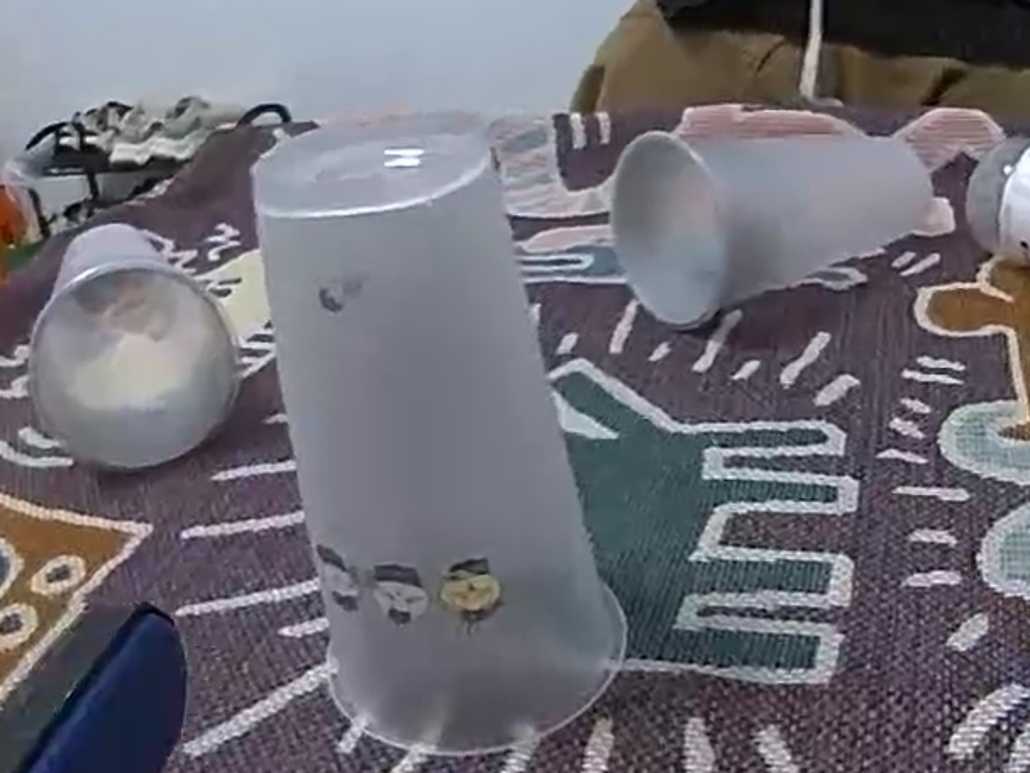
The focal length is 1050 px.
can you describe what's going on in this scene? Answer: a frosted plastic cup with little cartoon faces stands upside down on a purple cloth with bold, colourful patterns. other similar cups lie on their sides around it, and a dark blue object pokes in at the lower left. behind everything there's a pale wall and some brown and black fabric.
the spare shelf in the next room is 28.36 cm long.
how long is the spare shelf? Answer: the spare shelf is 28.36 cm long.
How broad is the tall frosted cup at (434, 448)? Answer: around 64 mm
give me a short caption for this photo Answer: frosted plastic cups scattered on a colourful patterned cloth.
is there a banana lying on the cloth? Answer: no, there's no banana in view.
